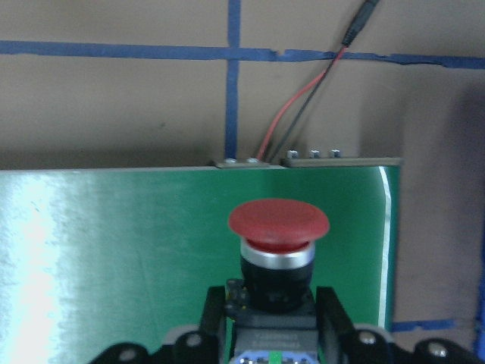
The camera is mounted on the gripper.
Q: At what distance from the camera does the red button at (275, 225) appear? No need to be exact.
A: The red button at (275, 225) sits about 14 centimeters away.
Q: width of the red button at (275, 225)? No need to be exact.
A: Best guess: 4 centimeters.
